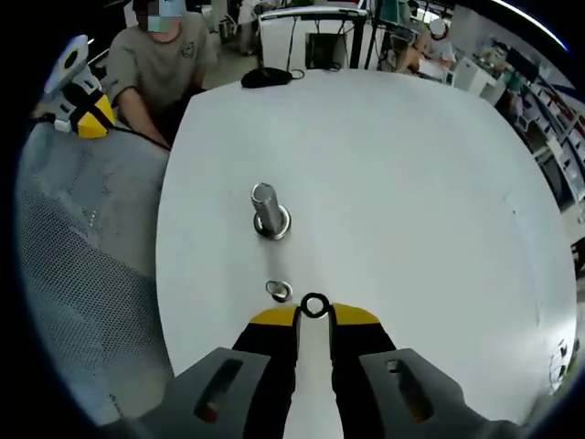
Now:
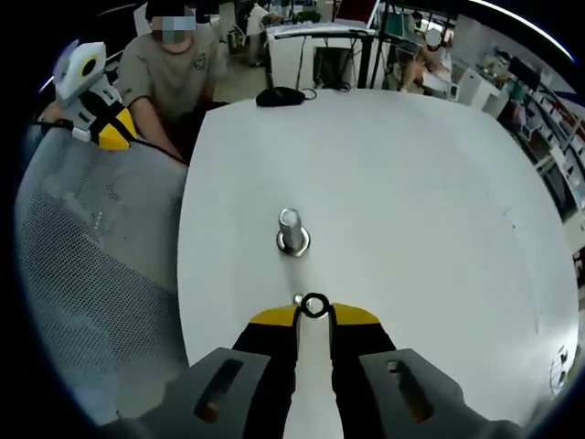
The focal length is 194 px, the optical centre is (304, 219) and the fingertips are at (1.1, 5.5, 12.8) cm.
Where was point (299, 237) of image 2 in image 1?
[278, 217]
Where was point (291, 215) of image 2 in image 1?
[264, 190]
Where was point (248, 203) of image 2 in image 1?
[227, 185]
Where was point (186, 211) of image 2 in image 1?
[165, 197]
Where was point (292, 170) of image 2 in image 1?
[276, 150]
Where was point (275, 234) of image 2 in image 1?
[252, 217]
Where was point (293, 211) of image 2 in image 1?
[268, 187]
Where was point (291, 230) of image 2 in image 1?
[267, 208]
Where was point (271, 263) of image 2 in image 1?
[249, 248]
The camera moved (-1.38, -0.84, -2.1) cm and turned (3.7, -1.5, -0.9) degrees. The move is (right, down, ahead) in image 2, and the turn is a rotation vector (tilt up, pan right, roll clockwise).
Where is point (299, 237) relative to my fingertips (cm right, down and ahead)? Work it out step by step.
Match in image 1: (278, 217)
Lens distortion: small
Corrected for the turn = (278, 217) rotated by (-3.7, 1.5, 0.9) degrees = (283, 229)
Disparity in x = 283 − 299 = -16 px
Pixels from centre = 283 − 304 = -21 px
Depth = (focal length × move right − pixels from centre × move ahead) / disparity = (194 × (-1.38) − (-21) × (-2.1)) / (-16) = (-267.72 − 44.1) / (-16) = -311.82 / (-16) = 19.5 cm
Right of the camera = (x − centre x) × depth / focal length = (299 − 304) × 19.5 / 194 = -0.5 cm
Down from the camera = (y − centre y) × depth / focal length = (237 − 219) × 19.5 / 194 = 1.8 cm
From the fingertips = (right, down, depth) − fingertips = (-0.5, 1.8, 19.5) − (1.1, 5.5, 12.8) = (-1.6, -3.7, 6.7) cm
Between the fingers? no
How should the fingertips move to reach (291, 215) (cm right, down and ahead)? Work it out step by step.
Match in image 1: (264, 190)
Lens distortion: small
Corrected for the turn = (264, 190) rotated by (-3.7, 1.5, 0.9) degrees = (270, 202)
Disparity in x = 270 − 291 = -21 px
Pixels from centre = 270 − 304 = -34 px
Depth = (focal length × move right − pixels from centre × move ahead) / disparity = (194 × (-1.38) − (-34) × (-2.1)) / (-21) = (-267.72 − 71.4) / (-21) = -339.12 / (-21) = 16.1 cm
Right of the camera = (x − centre x) × depth / focal length = (291 − 304) × 16.1 / 194 = -1.1 cm
Down from the camera = (y − centre y) × depth / focal length = (215 − 219) × 16.1 / 194 = -0.3 cm
From the fingertips = (right, down, depth) − fingertips = (-1.1, -0.3, 16.1) − (1.1, 5.5, 12.8) = (-2.2, -5.8, 3.3) cm
Between the fingers? no
